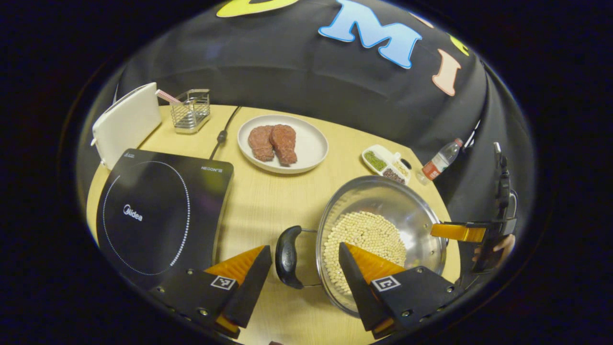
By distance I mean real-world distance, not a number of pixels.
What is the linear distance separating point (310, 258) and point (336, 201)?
0.361ft

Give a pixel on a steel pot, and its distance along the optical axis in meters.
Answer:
[383, 199], 0.271 meters

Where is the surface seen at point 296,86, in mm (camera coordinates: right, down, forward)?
(-34, -346, 434)

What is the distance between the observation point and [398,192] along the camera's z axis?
0.27 metres

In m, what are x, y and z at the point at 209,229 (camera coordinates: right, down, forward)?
(-0.116, 0.073, 0.145)

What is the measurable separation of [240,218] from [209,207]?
6.3 cm

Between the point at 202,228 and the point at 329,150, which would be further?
the point at 329,150

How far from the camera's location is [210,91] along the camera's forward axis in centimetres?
39.0

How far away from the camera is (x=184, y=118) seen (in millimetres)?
277

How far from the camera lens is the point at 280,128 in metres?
0.35

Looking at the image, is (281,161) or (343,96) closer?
(281,161)

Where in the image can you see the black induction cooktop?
[158,215]

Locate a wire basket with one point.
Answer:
[191, 111]

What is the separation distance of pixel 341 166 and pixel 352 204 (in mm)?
145

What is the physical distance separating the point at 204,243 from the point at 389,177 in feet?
1.43

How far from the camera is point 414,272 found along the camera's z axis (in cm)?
6.4

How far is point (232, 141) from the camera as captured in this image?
0.33 meters

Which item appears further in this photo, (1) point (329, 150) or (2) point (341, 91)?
(2) point (341, 91)

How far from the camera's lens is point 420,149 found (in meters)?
0.70

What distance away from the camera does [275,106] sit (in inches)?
19.37
